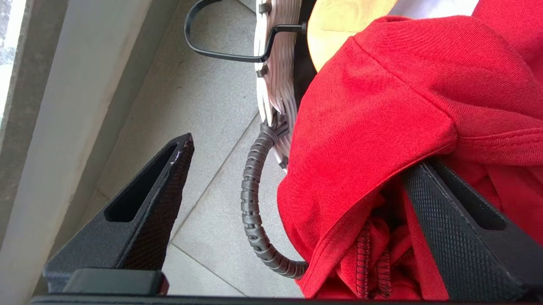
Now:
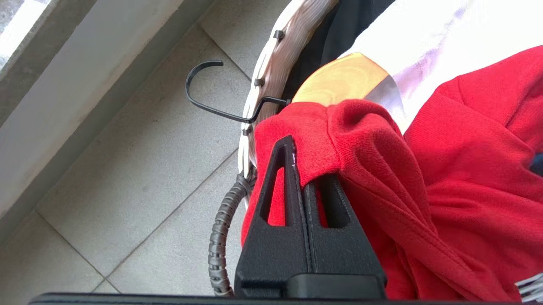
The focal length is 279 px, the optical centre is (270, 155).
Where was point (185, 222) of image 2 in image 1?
[229, 183]
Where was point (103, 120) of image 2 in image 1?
[129, 95]
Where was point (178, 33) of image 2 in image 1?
out of view
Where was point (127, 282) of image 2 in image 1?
[189, 243]
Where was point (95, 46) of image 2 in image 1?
[96, 17]
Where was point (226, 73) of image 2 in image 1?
[239, 20]
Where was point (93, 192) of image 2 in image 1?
[140, 167]
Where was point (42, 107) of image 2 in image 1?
[66, 92]
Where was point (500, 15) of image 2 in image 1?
out of view
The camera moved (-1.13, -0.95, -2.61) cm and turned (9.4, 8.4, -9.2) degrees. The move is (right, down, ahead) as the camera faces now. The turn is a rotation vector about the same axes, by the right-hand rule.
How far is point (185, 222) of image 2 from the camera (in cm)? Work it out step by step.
Match in image 1: (229, 183)
Lens distortion: small
Without the rotation = (229, 183) rotated by (-9.4, -8.4, 9.2) degrees = (176, 221)
Parallax in x = 176 − 185 = -9 px, too small to triangulate
Estimated depth ≈ 62.0 cm
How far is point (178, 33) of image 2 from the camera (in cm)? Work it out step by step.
Match in image 1: out of view, so can't triangulate
Estimated depth ≈ 49.7 cm
